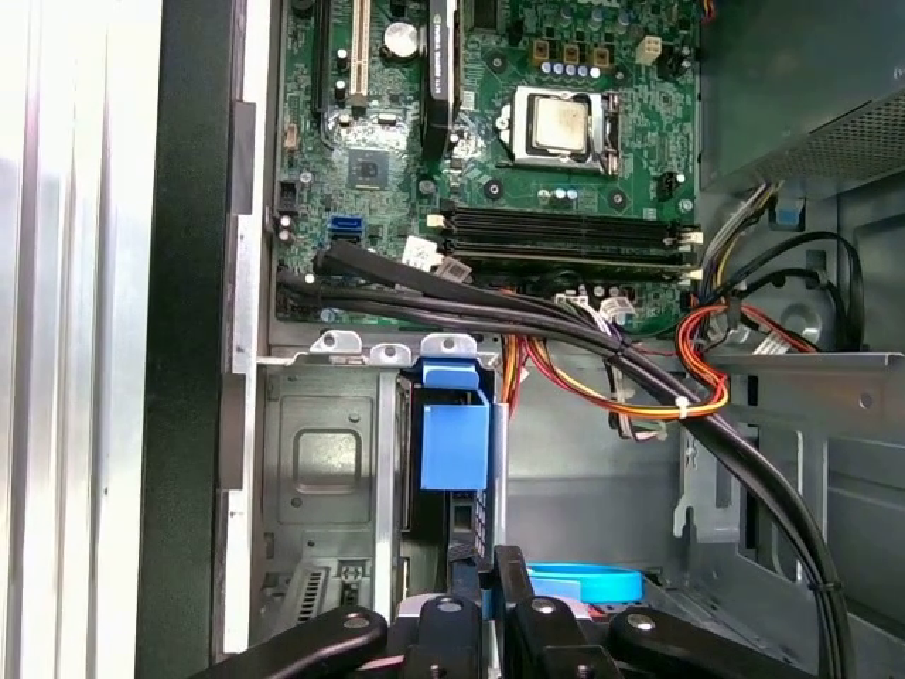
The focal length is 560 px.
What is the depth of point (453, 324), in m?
0.246
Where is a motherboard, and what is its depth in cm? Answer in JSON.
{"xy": [511, 140], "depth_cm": 32.0}
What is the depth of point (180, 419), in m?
0.145
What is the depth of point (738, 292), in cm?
34.3
